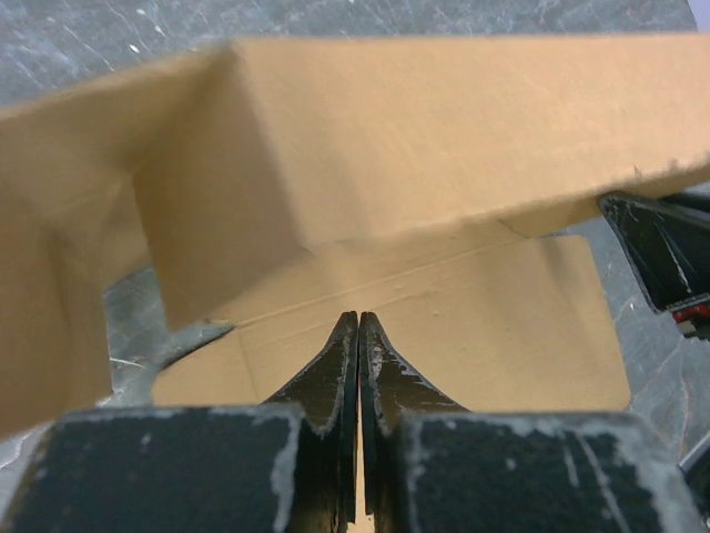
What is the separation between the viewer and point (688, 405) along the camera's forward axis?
42.4cm

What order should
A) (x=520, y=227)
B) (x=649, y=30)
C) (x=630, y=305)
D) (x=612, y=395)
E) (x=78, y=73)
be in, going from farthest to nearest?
(x=649, y=30)
(x=630, y=305)
(x=612, y=395)
(x=520, y=227)
(x=78, y=73)

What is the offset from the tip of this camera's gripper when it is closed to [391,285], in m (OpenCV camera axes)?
(0.024, -0.005, 0.165)

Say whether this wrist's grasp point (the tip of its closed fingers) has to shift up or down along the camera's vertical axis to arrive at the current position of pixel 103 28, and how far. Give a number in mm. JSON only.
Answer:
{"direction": "up", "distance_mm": 166}

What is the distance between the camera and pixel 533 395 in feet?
1.151

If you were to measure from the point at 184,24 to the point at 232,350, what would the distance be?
21.6 centimetres

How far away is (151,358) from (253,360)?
0.058 m

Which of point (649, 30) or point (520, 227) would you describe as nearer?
point (520, 227)

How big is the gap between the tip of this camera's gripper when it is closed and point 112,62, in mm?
238

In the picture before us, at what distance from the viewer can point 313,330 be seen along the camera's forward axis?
28.7cm

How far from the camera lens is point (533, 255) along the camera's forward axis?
1.223 feet

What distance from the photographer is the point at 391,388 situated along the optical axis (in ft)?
0.278

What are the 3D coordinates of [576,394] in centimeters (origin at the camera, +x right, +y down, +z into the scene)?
(18.4, 11.1, 36.9)

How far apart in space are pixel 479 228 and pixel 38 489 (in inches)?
13.63

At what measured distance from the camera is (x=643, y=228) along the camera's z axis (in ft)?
0.863

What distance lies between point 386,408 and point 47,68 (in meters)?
0.293

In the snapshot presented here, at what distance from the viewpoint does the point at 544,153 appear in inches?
6.04

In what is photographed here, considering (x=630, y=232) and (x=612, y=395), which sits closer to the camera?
(x=630, y=232)

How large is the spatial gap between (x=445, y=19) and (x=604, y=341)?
320 mm

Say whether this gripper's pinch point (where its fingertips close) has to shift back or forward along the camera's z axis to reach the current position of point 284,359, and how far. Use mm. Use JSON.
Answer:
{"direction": "forward", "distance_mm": 127}

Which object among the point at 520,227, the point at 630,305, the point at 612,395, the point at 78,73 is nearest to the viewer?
the point at 78,73

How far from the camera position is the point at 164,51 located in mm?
277

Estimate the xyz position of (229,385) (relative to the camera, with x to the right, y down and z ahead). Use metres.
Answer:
(-0.080, 0.073, 0.261)

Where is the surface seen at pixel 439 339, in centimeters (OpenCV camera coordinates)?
(5.8, 5.5, 32.3)

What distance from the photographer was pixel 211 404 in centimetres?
26.3

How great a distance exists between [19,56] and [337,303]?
0.777 feet

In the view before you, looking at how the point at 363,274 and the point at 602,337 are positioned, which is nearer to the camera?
the point at 363,274
